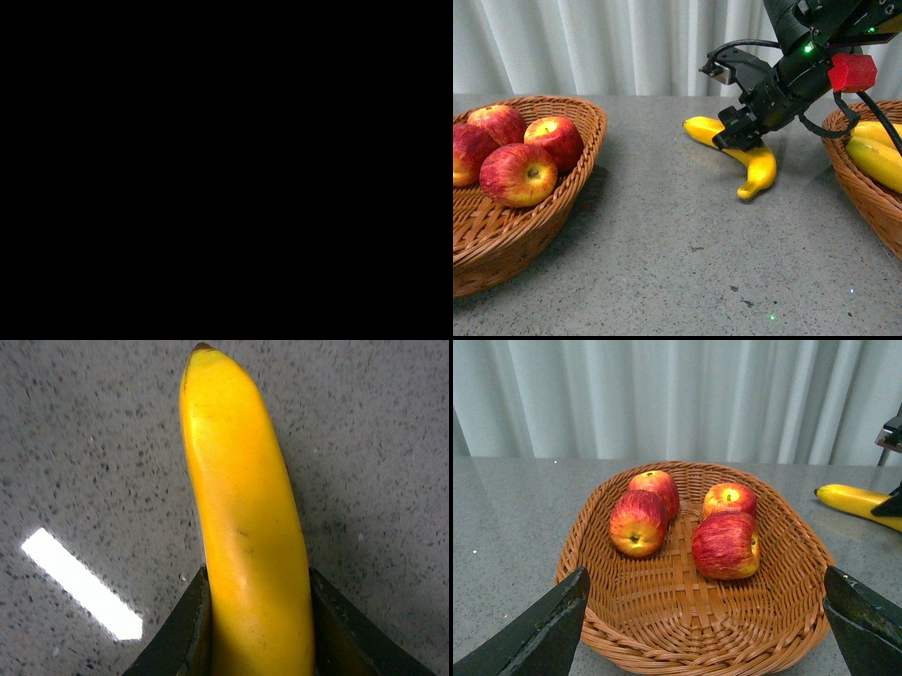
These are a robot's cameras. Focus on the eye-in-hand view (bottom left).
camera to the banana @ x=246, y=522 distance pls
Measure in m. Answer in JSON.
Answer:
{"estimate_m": 0.079}
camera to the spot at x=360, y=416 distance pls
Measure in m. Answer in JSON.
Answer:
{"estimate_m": 0.140}
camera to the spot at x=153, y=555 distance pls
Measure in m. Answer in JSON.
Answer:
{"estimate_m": 0.116}
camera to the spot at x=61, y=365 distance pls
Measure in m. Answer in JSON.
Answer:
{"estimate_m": 0.126}
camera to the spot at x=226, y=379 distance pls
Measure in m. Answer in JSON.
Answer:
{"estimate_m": 0.088}
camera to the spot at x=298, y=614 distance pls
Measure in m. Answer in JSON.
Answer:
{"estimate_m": 0.078}
